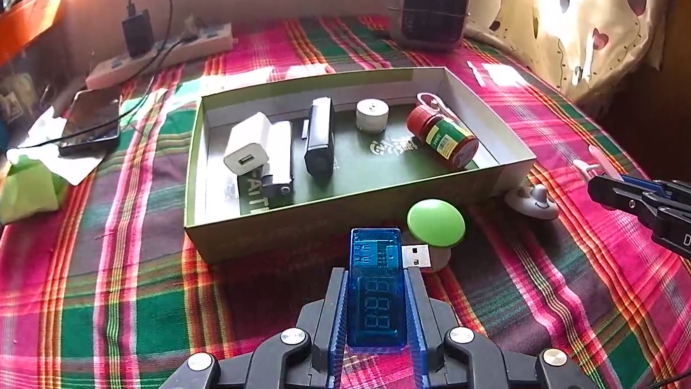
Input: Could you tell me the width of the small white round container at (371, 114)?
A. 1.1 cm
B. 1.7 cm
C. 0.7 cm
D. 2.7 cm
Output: D. 2.7 cm
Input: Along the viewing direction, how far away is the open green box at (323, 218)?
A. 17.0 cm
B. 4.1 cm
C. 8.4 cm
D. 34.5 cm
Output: A. 17.0 cm
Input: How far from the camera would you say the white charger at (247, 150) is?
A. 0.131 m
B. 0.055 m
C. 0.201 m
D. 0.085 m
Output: C. 0.201 m
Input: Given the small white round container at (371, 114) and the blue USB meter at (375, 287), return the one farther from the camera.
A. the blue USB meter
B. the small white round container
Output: B. the small white round container
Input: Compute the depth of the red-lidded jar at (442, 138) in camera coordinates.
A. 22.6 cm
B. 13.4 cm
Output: A. 22.6 cm
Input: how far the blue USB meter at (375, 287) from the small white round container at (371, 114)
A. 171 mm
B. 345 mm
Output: A. 171 mm
